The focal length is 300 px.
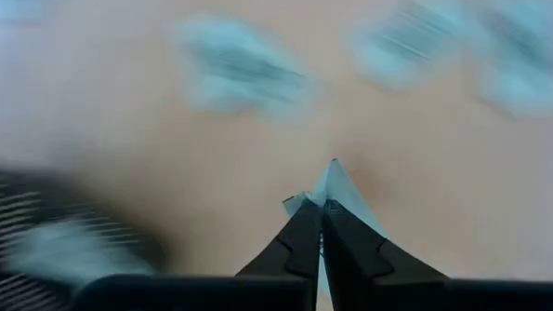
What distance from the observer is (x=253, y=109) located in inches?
7.96

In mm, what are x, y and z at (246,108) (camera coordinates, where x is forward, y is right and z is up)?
(203, -20, 31)

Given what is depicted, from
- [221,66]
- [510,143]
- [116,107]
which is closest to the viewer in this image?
[510,143]

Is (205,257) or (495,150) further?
(205,257)

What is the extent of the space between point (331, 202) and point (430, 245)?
0.361 ft

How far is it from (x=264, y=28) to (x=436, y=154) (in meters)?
0.13

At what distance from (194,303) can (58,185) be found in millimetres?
262

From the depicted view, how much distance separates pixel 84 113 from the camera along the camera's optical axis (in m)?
0.23

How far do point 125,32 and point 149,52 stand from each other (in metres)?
0.03

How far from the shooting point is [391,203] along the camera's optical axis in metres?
0.18

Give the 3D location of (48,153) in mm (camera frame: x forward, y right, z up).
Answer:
(243, -183, 2)

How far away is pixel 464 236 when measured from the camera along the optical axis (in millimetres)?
172

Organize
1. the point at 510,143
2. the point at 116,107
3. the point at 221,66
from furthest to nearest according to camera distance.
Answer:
the point at 116,107 → the point at 221,66 → the point at 510,143

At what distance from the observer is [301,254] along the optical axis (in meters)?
0.07

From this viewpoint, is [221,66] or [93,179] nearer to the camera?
[221,66]

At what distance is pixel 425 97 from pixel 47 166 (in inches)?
11.17

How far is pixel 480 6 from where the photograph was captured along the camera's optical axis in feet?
0.56

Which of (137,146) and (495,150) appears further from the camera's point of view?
(137,146)

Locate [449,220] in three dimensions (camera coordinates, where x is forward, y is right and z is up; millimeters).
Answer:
(174, 102, -38)

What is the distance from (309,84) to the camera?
19.3 cm

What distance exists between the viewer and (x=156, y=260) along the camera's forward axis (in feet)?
0.71

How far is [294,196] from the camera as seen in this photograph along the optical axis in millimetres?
196

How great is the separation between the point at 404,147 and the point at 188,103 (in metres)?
0.15
